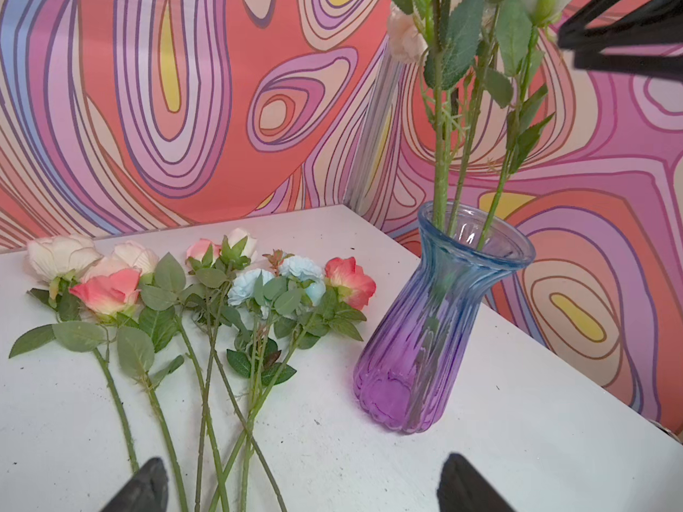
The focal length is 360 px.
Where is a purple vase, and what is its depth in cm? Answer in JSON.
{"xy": [407, 367], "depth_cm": 36.9}
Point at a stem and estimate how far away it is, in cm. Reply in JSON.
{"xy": [103, 360], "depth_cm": 39.0}
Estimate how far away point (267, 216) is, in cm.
75.0
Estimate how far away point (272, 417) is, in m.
0.39
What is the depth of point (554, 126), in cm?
57.7
